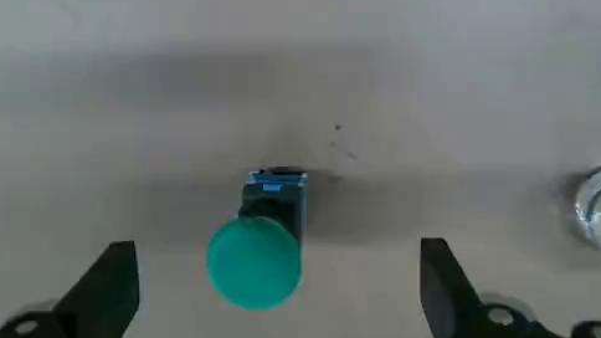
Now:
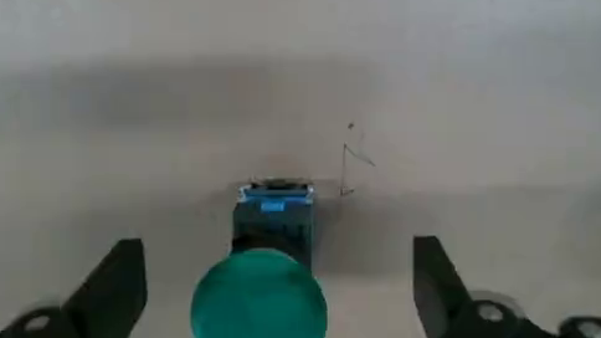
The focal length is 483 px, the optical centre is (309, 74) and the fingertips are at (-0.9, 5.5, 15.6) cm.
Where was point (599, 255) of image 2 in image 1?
[537, 239]
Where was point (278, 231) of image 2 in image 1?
[273, 205]
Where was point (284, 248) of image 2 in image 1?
[275, 218]
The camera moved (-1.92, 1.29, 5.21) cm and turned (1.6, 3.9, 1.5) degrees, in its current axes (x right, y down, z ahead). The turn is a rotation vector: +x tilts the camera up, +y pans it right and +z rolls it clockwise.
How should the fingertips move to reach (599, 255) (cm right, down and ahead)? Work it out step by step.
Same point in image 1: (537, 239)
Lens distortion: small
With the camera's turn undone = (537, 239) rotated by (-1.6, -3.9, -1.5) degrees = (504, 244)
Disparity in x = 504 - 599 = -95 px
Pixels from centre = 504 - 309 = 195 px
Depth = (focal length · move right - pixels from centre · move ahead) / disparity = (483 · (-1.92) - 195 · 5.21) / (-95) = (-927.36 - 1015.95) / (-95) = -1943.31 / (-95) = 20.5 cm
Right of the camera ≈ 12.5 cm
Down from the camera ≈ 7.8 cm
From the fingertips = (right, down, depth) - fingertips = (12.5, 7.8, 20.5) - (-0.9, 5.5, 15.6) = (13.4, 2.3, 4.9) cm
Between the fingers? no
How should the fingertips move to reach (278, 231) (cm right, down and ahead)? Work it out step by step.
Same point in image 1: (273, 205)
Lens distortion: small
With the camera's turn undone = (273, 205) rotated by (-1.6, -3.9, -1.5) degrees = (243, 222)
Disparity in x = 243 - 278 = -35 px
Pixels from centre = 243 - 309 = -66 px
Depth = (focal length · move right - pixels from centre · move ahead) / disparity = (483 · (-1.92) - (-66) · 5.21) / (-35) = (-927.36 - (-343.86)) / (-35) = -583.5 / (-35) = 16.7 cm
Right of the camera = (x - centre x) · depth / focal length = (278 - 309) · 16.7 / 483 = -1.1 cm
Down from the camera = (y - centre y) · depth / focal length = (231 - 74) · 16.7 / 483 = 5.4 cm
From the fingertips = (right, down, depth) - fingertips = (-1.1, 5.4, 16.7) - (-0.9, 5.5, 15.6) = (-0.2, -0.1, 1.1) cm
Between the fingers? maybe
